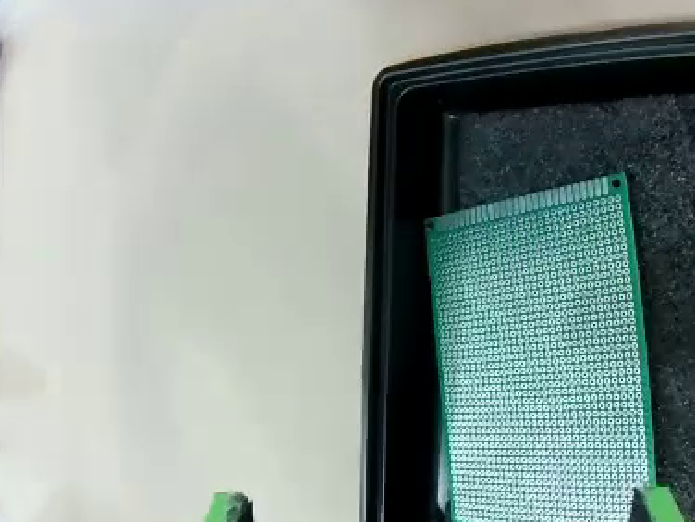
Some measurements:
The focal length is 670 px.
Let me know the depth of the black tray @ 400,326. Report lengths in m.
The black tray @ 400,326 sits about 0.233 metres away.
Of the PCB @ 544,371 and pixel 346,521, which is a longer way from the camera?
Farther: pixel 346,521
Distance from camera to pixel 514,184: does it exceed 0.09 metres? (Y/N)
Y
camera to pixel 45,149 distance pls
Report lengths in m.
Roughly 0.519 metres from the viewpoint.
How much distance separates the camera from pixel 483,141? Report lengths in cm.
Somewhere near 22.8 centimetres.
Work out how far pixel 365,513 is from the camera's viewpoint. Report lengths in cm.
Roughly 23.6 centimetres.
